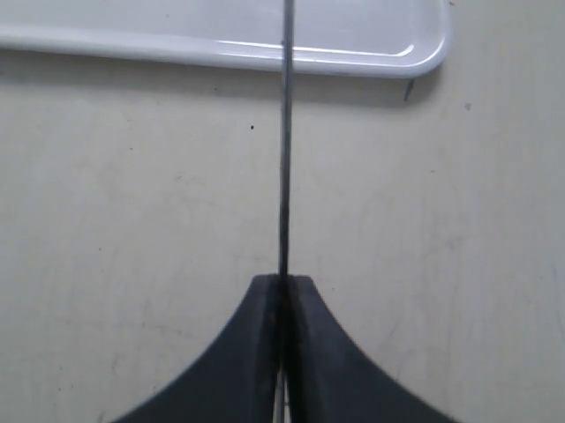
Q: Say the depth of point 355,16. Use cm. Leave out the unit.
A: 23.7
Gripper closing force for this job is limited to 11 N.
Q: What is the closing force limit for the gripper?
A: 11 N
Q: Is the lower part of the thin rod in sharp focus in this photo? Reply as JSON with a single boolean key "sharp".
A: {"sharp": false}
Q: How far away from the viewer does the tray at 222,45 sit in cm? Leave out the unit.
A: 22.1
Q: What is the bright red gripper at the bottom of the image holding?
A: The gripper is black, not red; it holds a thin rod.
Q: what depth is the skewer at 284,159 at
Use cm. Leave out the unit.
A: 20.7
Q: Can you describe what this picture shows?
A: A dark gripper holds a thin greyish rod over a pale, speckled surface, with the edge of a white tray at the top.
